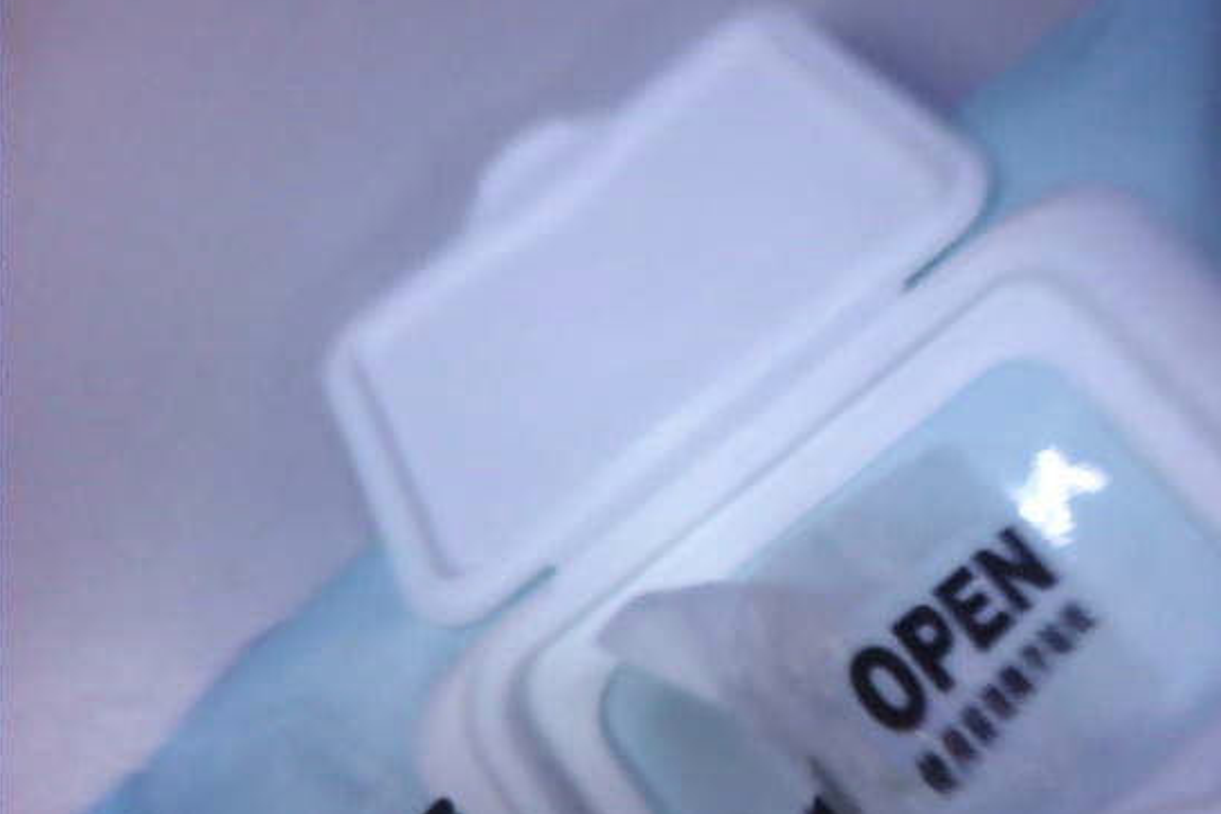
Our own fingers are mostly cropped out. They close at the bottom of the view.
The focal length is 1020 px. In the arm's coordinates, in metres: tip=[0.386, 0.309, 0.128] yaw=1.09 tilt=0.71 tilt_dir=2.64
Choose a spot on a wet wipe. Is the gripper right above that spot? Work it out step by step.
Wet wipe: pixel (740, 650)
Going straight down, the gripper lands at: (658, 744)
Gap right in the image ~ 0.010 m
Gap up in the image ~ 0.012 m
Image right, in the arm's axes = (cos(yaw), sin(yaw)) = (cos(1.09), sin(1.09)) = (0.462, 0.887)
Image up, in the arm's axes = (-sin(yaw), cos(yaw)) = (-0.887, 0.462)
Move = gap right * image right + gap up * image up = 0.010 * (0.462, 0.887) + 0.012 * (-0.887, 0.462) = (-0.006, 0.014) m
New position = tip + move = (0.386, 0.309) + (-0.006, 0.014) = (0.380, 0.323) m
Length of the move = sqrt((-0.006)**2 + 0.014**2) = 0.015 m
Lined up (within 0.02 m)? 0.015 < 0.02, so yes
